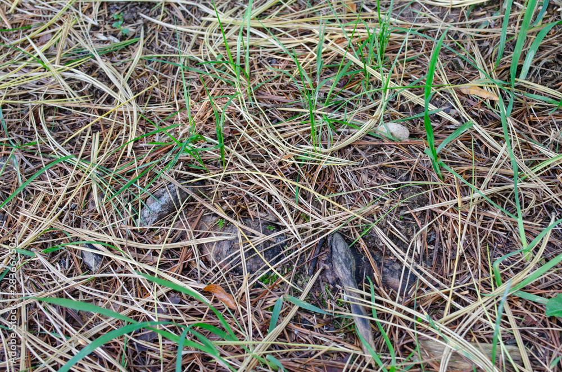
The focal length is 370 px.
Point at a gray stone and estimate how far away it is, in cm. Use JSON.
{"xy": [163, 203], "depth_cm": 32.9}
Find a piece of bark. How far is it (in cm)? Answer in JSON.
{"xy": [349, 282], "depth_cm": 29.0}
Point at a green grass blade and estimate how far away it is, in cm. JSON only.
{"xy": [426, 104], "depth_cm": 28.5}
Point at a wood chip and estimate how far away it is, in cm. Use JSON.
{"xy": [479, 93], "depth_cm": 34.9}
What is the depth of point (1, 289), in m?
0.31
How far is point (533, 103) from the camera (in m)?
0.34
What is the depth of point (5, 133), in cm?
37.2
